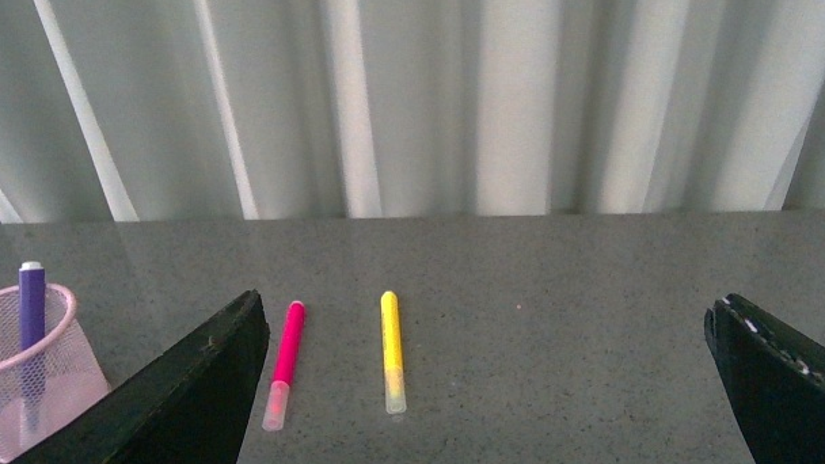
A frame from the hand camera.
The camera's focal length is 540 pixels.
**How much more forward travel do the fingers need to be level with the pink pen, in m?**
0.219 m

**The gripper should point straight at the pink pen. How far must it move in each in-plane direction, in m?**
left: 0.131 m / down: 0.280 m

